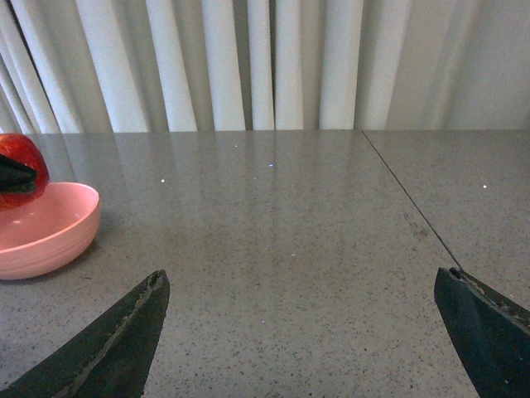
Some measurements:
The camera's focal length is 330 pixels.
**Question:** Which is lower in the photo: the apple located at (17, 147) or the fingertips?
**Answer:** In the photo, the fingertips appear lower than the apple located at (17, 147).

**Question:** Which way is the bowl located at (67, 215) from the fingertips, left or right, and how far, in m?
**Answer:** I'd say 0.244 m to the left.

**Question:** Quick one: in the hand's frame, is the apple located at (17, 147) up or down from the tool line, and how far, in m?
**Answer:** Move 0.027 m down.

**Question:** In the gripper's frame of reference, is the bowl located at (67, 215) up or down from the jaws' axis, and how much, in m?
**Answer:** The gripper should go 0.138 m down.

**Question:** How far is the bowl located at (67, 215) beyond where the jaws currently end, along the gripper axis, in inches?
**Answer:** I'd say 9.9 in.

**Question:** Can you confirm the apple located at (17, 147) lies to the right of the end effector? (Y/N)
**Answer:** N.

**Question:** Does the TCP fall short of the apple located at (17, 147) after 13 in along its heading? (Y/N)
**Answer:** N.

